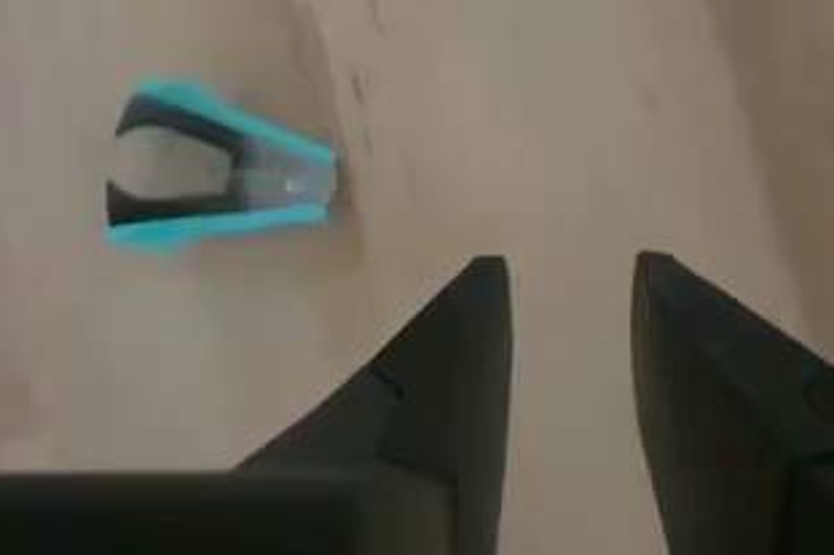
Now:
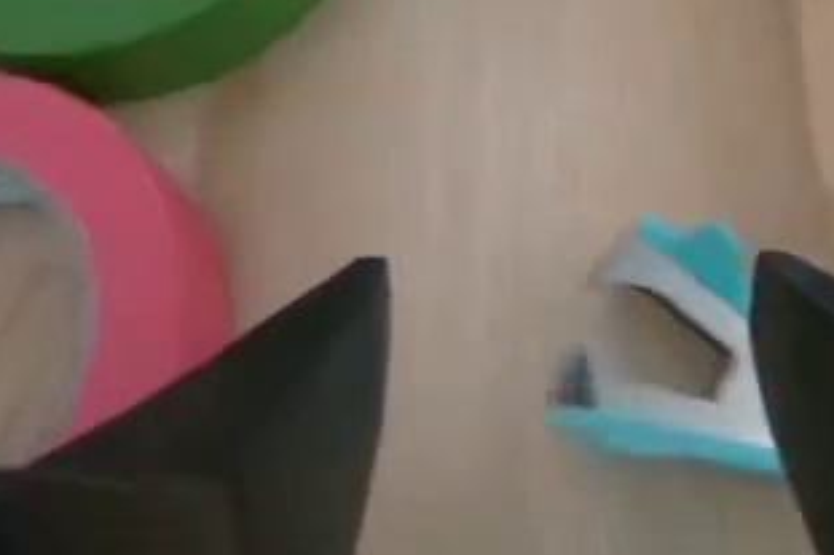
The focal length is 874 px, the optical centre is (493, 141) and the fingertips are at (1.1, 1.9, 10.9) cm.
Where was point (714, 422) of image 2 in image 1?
[221, 209]
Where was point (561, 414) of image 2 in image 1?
[114, 230]
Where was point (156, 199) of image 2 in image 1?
out of view
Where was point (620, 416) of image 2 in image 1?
[150, 226]
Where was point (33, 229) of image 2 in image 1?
out of view
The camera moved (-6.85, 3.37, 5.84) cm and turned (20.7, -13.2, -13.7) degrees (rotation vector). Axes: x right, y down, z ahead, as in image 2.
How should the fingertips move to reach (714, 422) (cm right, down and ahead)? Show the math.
Match in image 1: (221, 209)
Lens distortion: small
Without the rotation = (221, 209) rotated by (-20.7, 13.2, 13.7) degrees = (370, 490)
Shift in x = 370 − 714 = -344 px
Pixels from centre = 370 − 493 = -123 px
Depth = (focal length × move right − pixels from centre × move ahead) ÷ shift = (874 × (-6.85) − (-123) × 5.84) ÷ (-344) = (-5986.9 − (-718.32)) ÷ (-344) = -5268.58 ÷ (-344) = 15.3 cm
Right of the camera = (x − centre x) × depth ÷ focal length = (714 − 493) × 15.3 ÷ 874 = 3.9 cm
Down from the camera = (y − centre y) × depth ÷ focal length = (422 − 141) × 15.3 ÷ 874 = 4.9 cm
Offset = (right, down, depth) − fingertips = (3.9, 4.9, 15.3) − (1.1, 1.9, 10.9) = (2.8, 3.0, 4.4) cm
Is that point where the fingertips would close? no
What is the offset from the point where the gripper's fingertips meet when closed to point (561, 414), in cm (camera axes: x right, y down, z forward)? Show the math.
Match in image 1: (114, 230)
Lens distortion: small
Without the rotation = (114, 230) rotated by (-20.7, 13.2, 13.7) degrees = (265, 480)
Shift in x = 265 − 561 = -296 px
Pixels from centre = 265 − 493 = -228 px
Depth = (focal length × move right − pixels from centre × move ahead) ÷ shift = (874 × (-6.85) − (-228) × 5.84) ÷ (-296) = (-5986.9 − (-1331.52)) ÷ (-296) = -4655.38 ÷ (-296) = 15.7 cm
Right of the camera = (x − centre x) × depth ÷ focal length = (561 − 493) × 15.7 ÷ 874 = 1.2 cm
Down from the camera = (y − centre y) × depth ÷ focal length = (414 − 141) × 15.7 ÷ 874 = 4.9 cm
Offset = (right, down, depth) − fingertips = (1.2, 4.9, 15.7) − (1.1, 1.9, 10.9) = (0.1, 3.0, 4.8) cm
Is that point where the fingertips would close? no
